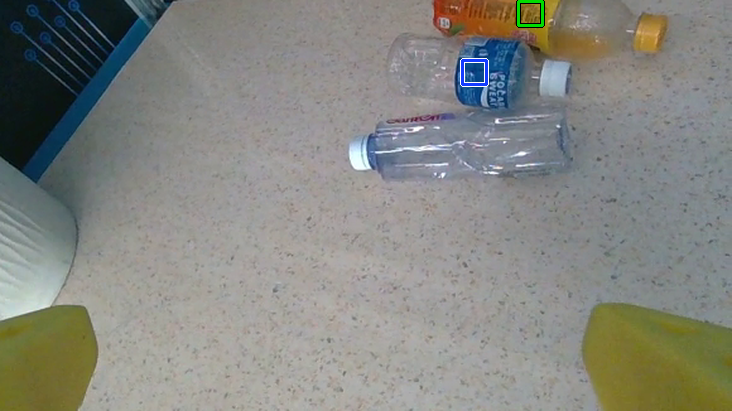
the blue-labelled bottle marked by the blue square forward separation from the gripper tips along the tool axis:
13.5 inches
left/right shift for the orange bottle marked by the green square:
Right 7.0 inches
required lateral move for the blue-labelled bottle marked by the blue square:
Right
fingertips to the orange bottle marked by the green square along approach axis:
15.1 inches
